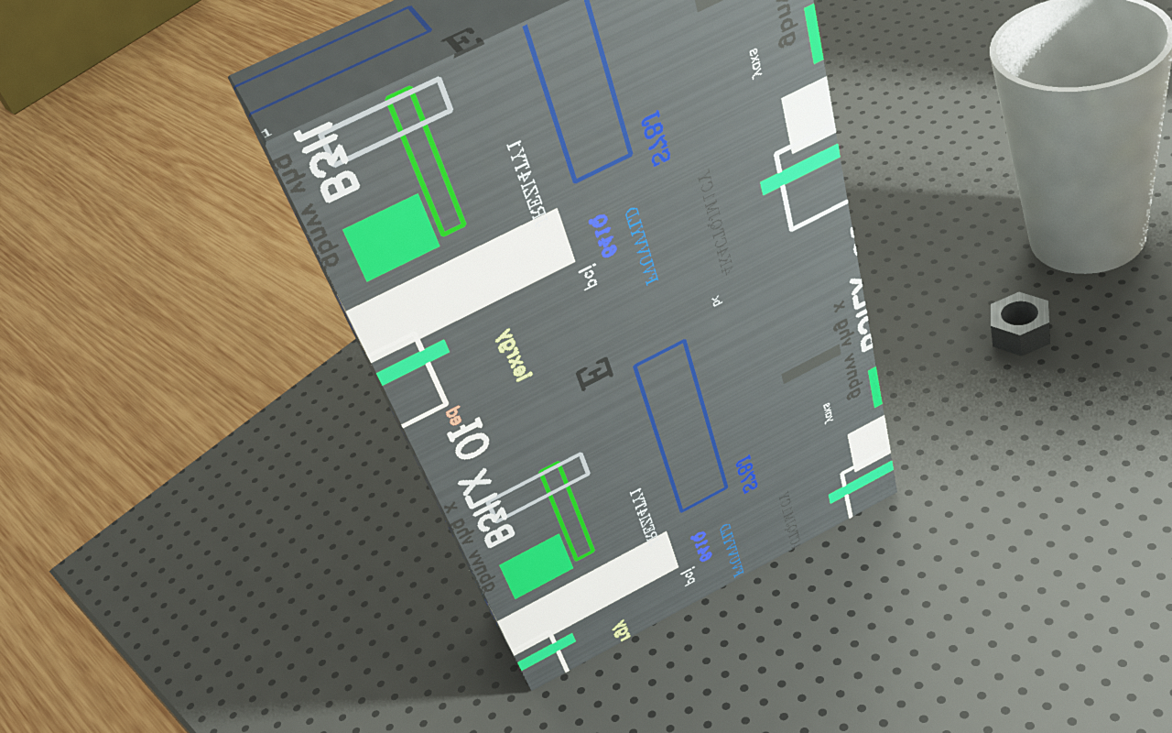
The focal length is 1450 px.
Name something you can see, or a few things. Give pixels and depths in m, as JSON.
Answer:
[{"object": "cup", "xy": [1087, 129], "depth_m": 0.628}, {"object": "box", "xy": [592, 289], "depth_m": 0.497}]

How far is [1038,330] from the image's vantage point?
660 mm

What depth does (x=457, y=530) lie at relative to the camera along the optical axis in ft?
1.749

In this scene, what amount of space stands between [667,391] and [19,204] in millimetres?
2541

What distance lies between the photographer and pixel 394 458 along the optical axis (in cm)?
72.6

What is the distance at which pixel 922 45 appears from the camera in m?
0.871

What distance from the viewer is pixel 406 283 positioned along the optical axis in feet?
1.524

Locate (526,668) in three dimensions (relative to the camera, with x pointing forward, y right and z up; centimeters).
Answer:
(59.1, -2.4, -12.3)

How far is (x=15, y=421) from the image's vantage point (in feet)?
7.505

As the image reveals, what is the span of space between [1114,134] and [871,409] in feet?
0.555

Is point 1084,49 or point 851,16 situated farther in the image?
point 851,16

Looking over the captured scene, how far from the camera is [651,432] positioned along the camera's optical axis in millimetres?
546

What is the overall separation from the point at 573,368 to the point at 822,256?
0.334 feet

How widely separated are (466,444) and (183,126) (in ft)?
8.231

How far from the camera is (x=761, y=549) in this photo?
2.002ft

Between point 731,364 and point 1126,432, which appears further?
point 1126,432

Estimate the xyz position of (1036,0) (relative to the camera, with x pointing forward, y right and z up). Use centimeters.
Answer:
(87.5, 27.2, 22.1)

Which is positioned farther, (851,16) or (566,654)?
(851,16)
